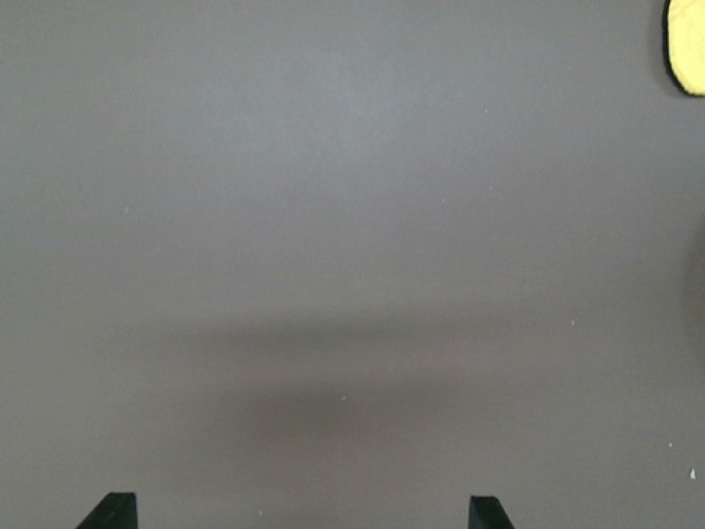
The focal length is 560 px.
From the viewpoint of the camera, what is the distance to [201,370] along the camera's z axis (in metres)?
0.58

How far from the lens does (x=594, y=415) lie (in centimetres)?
60.3

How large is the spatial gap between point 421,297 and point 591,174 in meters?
0.21

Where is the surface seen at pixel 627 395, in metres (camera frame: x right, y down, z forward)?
(0.298, 0.142, 0.601)

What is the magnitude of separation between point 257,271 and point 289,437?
0.604 ft

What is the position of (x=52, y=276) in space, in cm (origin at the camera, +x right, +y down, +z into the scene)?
(-31.2, 1.3, 57.3)

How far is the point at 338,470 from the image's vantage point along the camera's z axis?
1.981ft

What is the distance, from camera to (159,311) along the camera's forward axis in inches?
22.64

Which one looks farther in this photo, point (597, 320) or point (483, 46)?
point (597, 320)

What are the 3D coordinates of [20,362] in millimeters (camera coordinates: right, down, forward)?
(-355, 104, 583)

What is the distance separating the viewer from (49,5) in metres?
0.54

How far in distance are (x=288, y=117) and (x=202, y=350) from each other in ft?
0.83

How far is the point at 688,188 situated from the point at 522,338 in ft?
0.74

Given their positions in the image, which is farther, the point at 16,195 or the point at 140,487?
the point at 140,487

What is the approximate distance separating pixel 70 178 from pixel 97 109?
0.07 m

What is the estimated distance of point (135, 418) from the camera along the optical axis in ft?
1.94

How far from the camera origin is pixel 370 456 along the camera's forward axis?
0.60m

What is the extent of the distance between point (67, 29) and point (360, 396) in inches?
18.44

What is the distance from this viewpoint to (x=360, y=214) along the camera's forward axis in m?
0.57

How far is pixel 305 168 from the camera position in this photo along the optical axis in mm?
565

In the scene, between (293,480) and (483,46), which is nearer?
(483,46)
